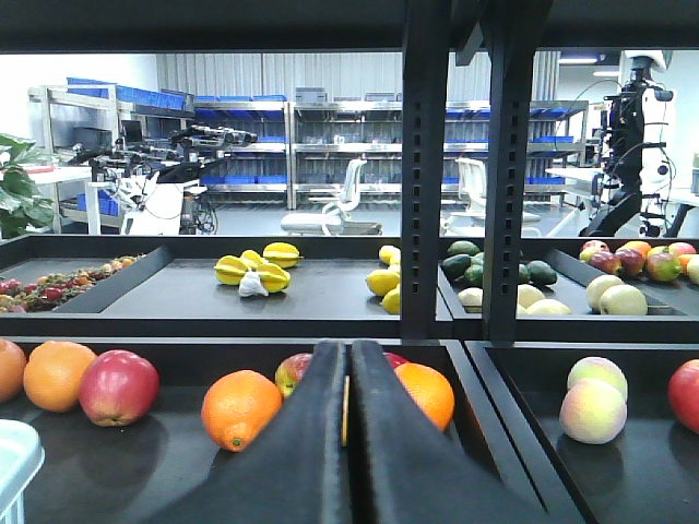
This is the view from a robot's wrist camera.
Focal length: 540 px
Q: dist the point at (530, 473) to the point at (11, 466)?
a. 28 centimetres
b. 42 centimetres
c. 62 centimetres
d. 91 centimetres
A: b
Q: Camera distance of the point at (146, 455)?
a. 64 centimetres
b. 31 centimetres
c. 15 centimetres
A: a
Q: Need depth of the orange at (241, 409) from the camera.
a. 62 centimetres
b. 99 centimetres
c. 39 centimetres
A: a
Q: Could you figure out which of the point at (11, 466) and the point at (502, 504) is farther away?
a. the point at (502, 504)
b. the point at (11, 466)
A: b
